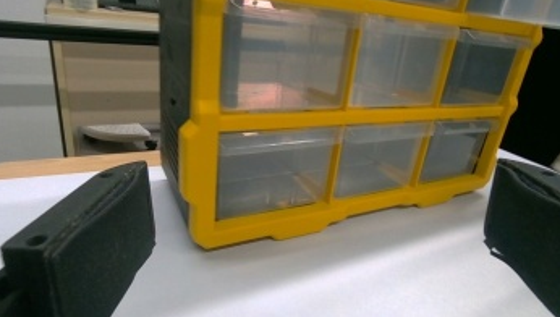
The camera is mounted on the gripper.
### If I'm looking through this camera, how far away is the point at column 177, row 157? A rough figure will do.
29 cm

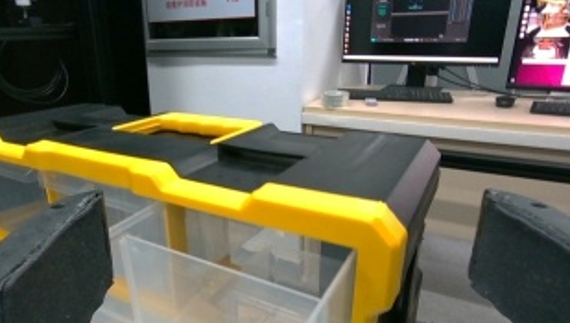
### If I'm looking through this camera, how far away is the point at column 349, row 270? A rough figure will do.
17 cm

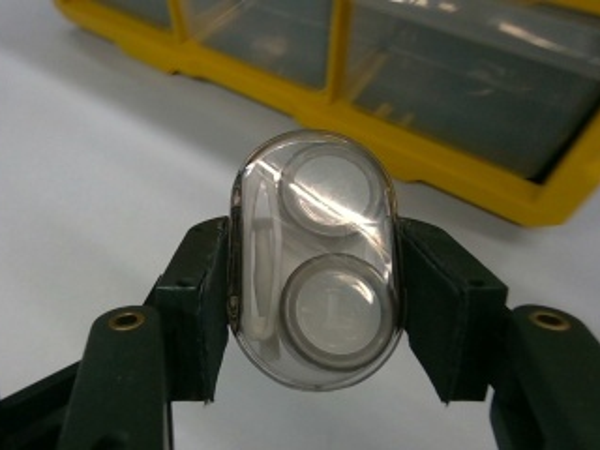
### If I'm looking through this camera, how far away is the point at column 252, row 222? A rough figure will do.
9 cm

